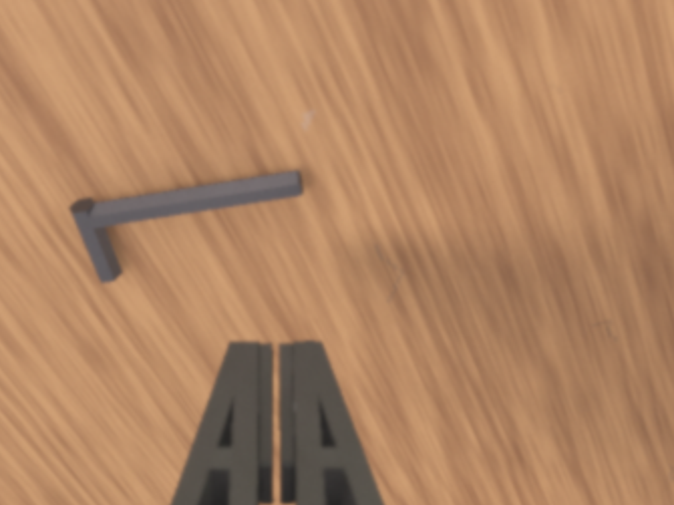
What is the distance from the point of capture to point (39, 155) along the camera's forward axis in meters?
0.14

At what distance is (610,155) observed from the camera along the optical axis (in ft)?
0.48

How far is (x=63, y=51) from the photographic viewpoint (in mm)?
133

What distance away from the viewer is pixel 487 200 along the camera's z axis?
0.491 feet

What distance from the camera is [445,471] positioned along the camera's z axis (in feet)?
0.62

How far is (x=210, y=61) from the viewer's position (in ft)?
0.44

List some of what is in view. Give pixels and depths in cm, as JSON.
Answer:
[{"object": "hex key", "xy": [170, 206], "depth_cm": 14.5}]
